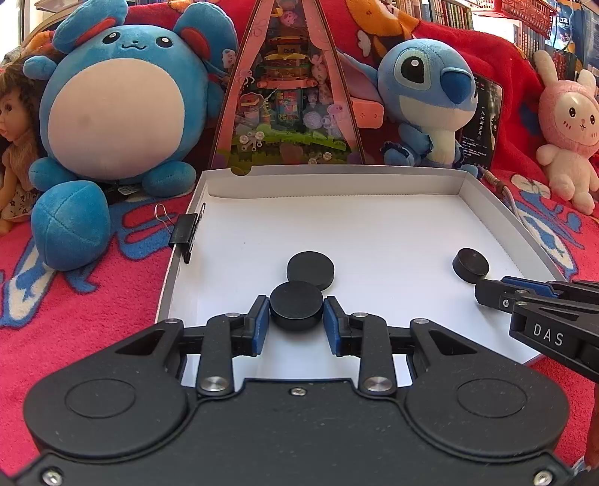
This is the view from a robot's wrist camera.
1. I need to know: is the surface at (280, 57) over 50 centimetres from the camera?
nope
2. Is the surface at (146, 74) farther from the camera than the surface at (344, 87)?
nope
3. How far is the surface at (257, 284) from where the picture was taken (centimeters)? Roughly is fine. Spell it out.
twenty centimetres
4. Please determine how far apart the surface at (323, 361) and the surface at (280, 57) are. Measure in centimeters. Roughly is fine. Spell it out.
twenty-eight centimetres
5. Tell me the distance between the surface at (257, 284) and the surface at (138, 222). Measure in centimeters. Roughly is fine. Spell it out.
fifteen centimetres
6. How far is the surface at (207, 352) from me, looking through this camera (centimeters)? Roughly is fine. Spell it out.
seven centimetres
